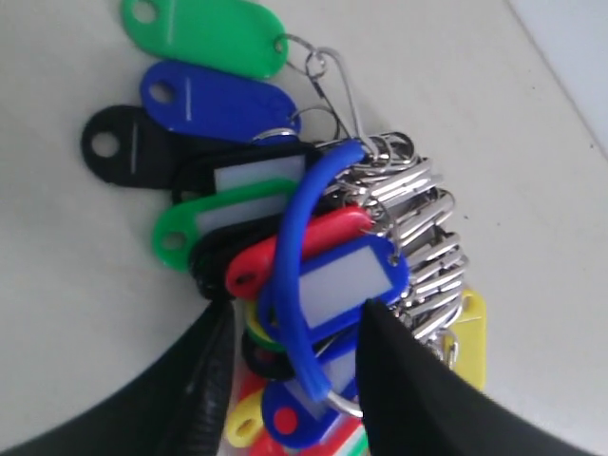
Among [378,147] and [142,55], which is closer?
[142,55]

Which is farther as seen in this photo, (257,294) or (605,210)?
(605,210)

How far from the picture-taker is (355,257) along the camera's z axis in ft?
0.461

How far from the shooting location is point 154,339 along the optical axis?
134 mm

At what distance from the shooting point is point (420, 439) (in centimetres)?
6.9

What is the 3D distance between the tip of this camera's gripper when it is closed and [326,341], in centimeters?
1.8

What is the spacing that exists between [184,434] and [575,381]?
235 millimetres

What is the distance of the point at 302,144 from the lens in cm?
13.9

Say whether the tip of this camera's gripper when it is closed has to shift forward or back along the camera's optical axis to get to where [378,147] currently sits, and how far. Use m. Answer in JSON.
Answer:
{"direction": "forward", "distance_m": 0.032}

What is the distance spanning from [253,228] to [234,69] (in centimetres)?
4.6

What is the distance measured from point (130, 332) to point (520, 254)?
165 mm

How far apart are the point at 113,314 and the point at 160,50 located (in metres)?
0.073

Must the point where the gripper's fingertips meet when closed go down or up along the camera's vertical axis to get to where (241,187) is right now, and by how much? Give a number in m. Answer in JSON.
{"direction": "up", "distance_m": 0.038}

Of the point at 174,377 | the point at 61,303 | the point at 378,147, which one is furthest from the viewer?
the point at 378,147

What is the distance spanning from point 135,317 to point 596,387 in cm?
23.7

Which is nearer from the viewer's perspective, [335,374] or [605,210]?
[335,374]

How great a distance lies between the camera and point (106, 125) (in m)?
0.122

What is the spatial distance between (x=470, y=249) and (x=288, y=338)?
103mm

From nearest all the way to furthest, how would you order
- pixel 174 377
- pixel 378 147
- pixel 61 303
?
1. pixel 174 377
2. pixel 61 303
3. pixel 378 147

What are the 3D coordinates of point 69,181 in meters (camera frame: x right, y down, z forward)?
(-0.060, -0.007, 0.122)

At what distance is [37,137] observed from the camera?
11.8cm

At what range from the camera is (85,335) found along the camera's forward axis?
0.125 meters

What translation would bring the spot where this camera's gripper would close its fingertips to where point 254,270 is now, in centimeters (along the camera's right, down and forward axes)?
(-1.3, -1.5, 1.1)

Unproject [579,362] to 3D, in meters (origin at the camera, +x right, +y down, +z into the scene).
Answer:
(0.138, 0.076, 0.236)

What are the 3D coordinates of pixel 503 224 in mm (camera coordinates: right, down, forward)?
(87, 7, 203)

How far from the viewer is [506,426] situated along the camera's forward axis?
0.220ft

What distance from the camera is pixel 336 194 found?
14.0cm
